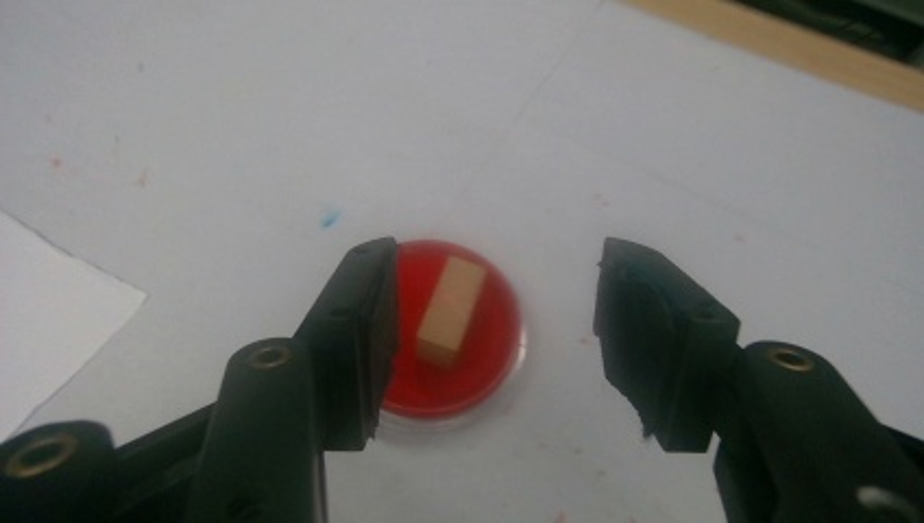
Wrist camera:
Question: Measure longest side of the small tan block at (450,308). Report lengths in inches. Tell me briefly.
Answer: around 1.6 in

Question: Determine whether the small tan block at (450,308) is narrower than 1.4 in. (yes/no)
Answer: Yes.

